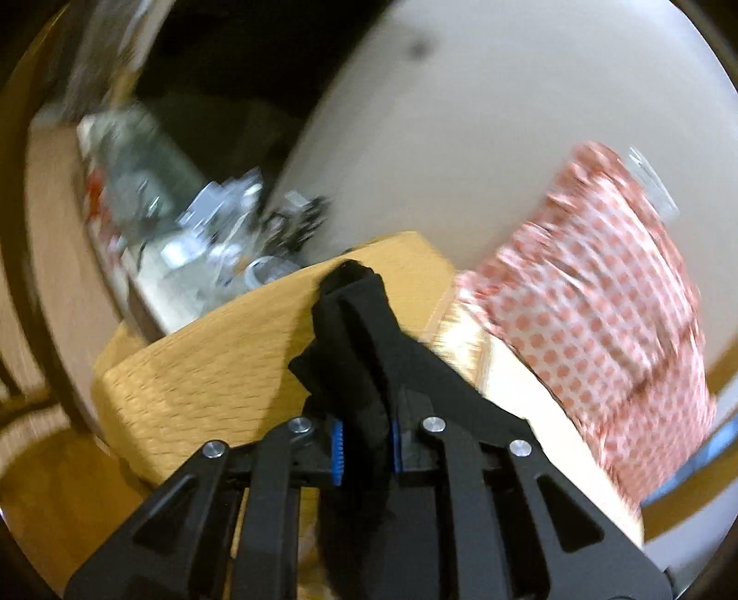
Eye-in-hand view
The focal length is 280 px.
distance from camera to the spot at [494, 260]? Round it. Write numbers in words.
Fifty-two centimetres
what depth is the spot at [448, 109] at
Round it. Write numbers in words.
Fifty-one centimetres
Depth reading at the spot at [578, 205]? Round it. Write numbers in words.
Forty-three centimetres
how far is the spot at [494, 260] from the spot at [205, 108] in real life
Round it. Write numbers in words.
Eighty-six centimetres
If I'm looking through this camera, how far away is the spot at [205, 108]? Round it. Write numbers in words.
Fifty-seven centimetres
